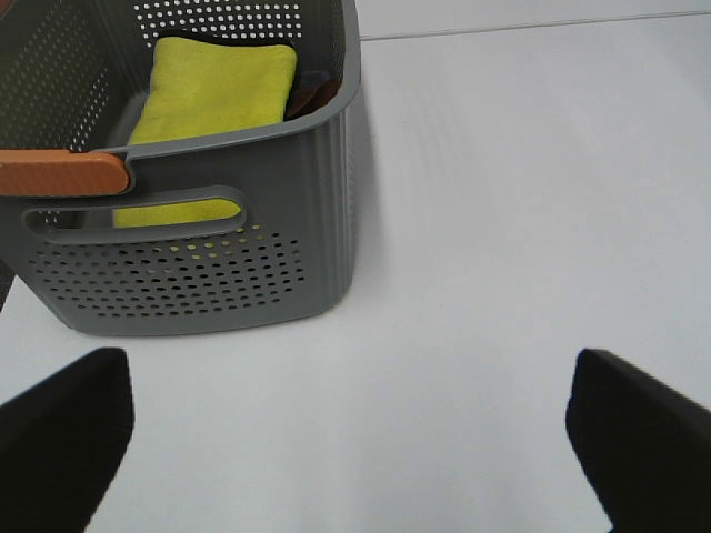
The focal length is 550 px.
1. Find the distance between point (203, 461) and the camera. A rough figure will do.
36 cm
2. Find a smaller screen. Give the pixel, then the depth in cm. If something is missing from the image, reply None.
None
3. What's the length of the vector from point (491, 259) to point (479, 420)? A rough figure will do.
14 cm
